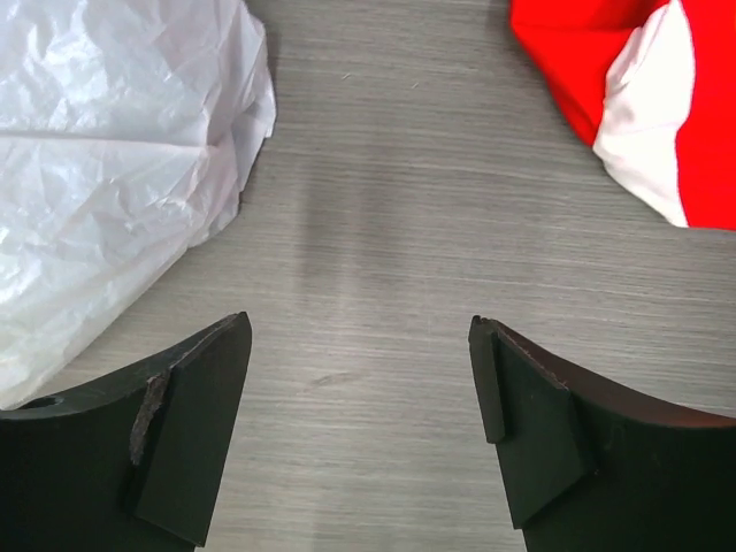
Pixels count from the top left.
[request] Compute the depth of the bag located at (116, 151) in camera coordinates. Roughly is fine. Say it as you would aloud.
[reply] eighteen centimetres
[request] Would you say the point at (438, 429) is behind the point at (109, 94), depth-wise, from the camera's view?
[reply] yes
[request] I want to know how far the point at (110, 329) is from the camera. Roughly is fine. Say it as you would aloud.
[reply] twenty-eight centimetres
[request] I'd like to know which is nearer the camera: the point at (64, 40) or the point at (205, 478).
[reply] the point at (205, 478)
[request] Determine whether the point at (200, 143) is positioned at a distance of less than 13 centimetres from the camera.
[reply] no
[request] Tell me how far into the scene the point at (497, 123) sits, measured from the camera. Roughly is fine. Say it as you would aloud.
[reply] twenty-six centimetres
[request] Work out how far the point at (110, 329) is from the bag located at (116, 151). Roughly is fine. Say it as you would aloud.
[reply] fourteen centimetres
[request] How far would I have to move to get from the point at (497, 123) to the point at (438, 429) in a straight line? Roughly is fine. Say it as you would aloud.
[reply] nineteen centimetres
